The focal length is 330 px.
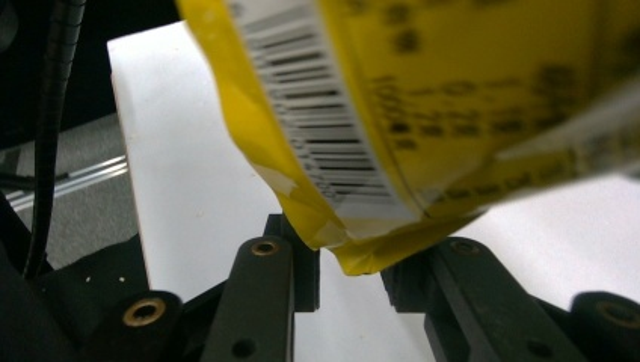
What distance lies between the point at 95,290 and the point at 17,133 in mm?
1245

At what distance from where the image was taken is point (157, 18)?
0.88m

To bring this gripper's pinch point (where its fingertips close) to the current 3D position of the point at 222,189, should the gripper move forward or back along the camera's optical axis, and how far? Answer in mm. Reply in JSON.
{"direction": "forward", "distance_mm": 96}

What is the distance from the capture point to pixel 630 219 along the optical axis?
0.18m

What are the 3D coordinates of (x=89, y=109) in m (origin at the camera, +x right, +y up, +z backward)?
(-0.779, 0.247, -1.106)

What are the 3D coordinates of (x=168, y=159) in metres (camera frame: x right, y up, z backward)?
(-0.105, 0.016, -0.228)

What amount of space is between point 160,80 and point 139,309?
276 mm

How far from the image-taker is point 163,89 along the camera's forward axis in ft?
0.91

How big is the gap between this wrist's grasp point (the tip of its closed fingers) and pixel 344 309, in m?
0.07

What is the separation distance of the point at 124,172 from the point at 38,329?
1.15 metres

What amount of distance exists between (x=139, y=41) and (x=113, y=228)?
0.89 meters

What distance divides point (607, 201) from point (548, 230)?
0.04 m

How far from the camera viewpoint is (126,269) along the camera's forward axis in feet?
0.72

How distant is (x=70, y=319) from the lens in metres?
0.19

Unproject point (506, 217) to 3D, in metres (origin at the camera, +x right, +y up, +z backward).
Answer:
(0.105, -0.020, -0.182)

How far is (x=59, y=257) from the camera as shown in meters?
0.97

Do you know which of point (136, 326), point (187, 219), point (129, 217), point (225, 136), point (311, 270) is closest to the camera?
point (136, 326)

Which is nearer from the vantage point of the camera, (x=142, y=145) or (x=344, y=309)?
(x=344, y=309)

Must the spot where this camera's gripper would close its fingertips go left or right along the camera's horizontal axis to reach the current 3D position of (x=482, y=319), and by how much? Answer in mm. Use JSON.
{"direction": "right", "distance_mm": 18}

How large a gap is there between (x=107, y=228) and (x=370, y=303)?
1.12m

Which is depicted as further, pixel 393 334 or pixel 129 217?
pixel 129 217

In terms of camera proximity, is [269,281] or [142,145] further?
[142,145]

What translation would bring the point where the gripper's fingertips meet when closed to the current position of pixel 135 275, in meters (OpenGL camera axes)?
(-0.129, -0.053, -0.101)

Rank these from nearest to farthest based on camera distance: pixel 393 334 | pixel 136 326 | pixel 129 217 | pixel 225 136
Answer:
pixel 136 326 < pixel 393 334 < pixel 225 136 < pixel 129 217

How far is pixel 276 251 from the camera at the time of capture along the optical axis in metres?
0.07

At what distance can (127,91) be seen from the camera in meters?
0.28

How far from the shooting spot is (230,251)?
18.1 cm
